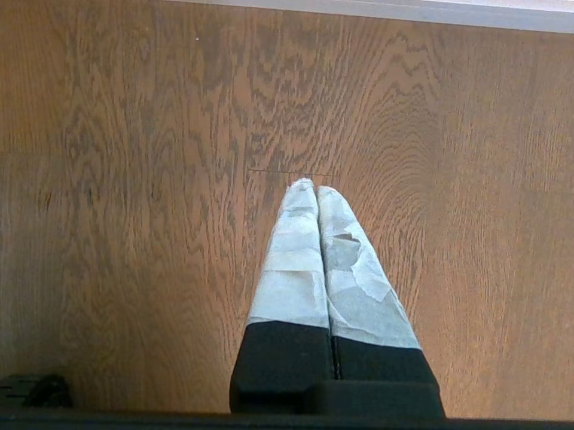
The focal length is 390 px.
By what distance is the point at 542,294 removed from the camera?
575mm

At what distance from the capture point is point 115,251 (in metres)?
0.54

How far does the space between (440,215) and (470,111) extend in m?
0.15

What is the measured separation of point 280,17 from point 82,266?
444 mm

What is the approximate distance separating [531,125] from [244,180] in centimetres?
40.9

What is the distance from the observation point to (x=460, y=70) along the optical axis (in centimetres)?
53.0

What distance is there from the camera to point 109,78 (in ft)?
1.70

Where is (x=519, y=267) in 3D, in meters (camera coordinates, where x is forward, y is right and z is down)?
(0.567, 0.340, 0.077)

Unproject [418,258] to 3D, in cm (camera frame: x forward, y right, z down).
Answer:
(55.7, 18.8, 6.2)

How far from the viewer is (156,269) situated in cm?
54.5

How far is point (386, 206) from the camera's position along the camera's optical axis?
1.790 feet

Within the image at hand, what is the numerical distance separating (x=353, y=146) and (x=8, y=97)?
0.48 metres

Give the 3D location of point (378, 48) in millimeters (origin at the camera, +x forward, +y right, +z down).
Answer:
(523, 124, -226)

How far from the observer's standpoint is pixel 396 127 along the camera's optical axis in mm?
535

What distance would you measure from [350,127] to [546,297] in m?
0.39

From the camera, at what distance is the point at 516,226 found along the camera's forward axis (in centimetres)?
55.9

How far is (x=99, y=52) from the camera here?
1.686 ft

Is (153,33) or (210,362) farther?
(210,362)

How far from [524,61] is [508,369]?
0.45 m
